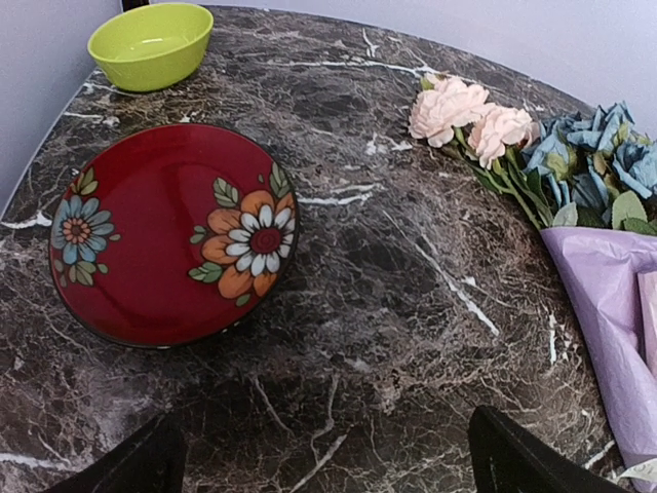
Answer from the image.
**What is the projected distance from the fingertips to the green bowl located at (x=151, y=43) along the approach direction, in millimetres? Number only.**
273

**With depth held fixed, what translation aligns the gripper with the green bowl, in millimetres? Number only. Positive means right and up.**
[-169, 157]

